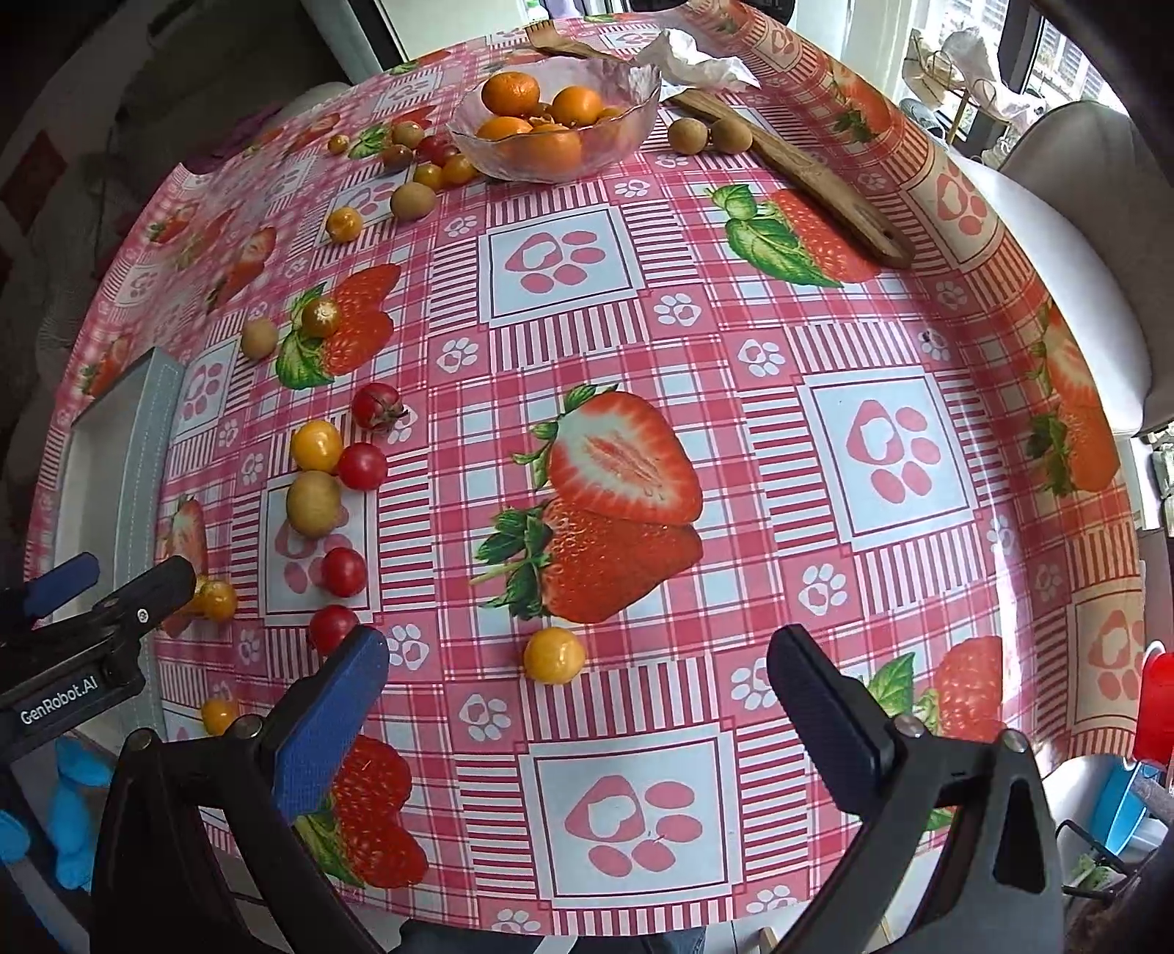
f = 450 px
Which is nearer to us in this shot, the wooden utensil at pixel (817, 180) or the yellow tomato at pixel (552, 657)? yellow tomato
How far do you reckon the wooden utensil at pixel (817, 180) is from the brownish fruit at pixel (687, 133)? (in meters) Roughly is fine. 0.08
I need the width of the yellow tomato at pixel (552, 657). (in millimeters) 20
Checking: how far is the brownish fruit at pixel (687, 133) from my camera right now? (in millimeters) 190
